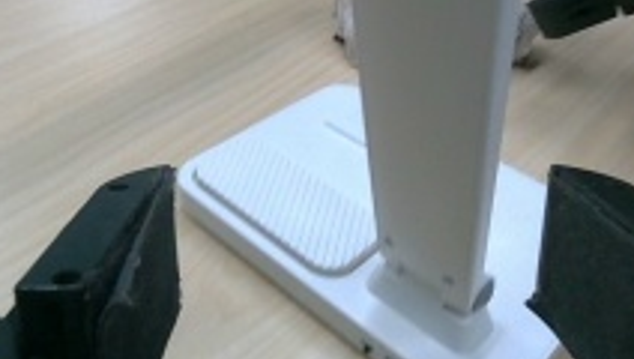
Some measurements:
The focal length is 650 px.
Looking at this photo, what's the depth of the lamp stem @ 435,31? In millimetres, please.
Close to 135 millimetres.
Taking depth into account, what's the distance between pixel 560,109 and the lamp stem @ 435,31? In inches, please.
Best guess: 10.2 inches.
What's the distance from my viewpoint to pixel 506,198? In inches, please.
Depth: 11.5 inches.
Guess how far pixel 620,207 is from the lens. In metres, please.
0.087 metres, roughly.
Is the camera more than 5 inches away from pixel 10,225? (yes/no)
Yes.
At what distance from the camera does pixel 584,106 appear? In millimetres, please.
About 372 millimetres from the camera.
